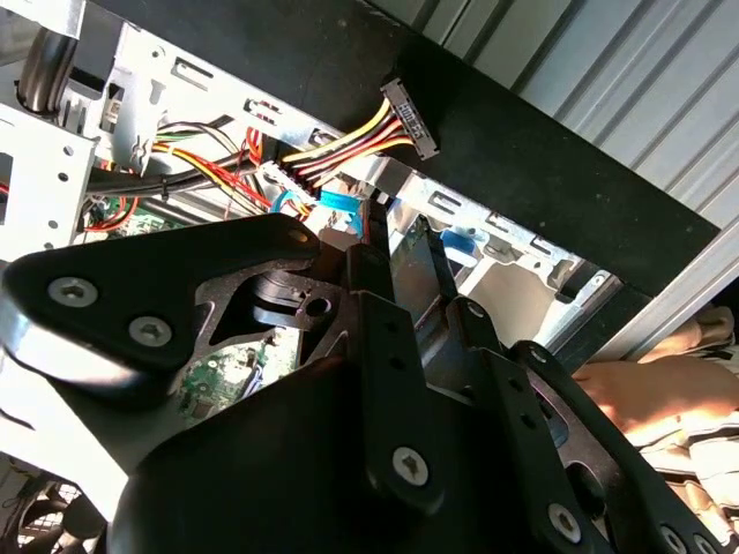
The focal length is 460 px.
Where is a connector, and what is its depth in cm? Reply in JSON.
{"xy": [394, 91], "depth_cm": 12.2}
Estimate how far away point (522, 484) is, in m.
0.070
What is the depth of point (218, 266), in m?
0.089
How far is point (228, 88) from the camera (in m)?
0.136
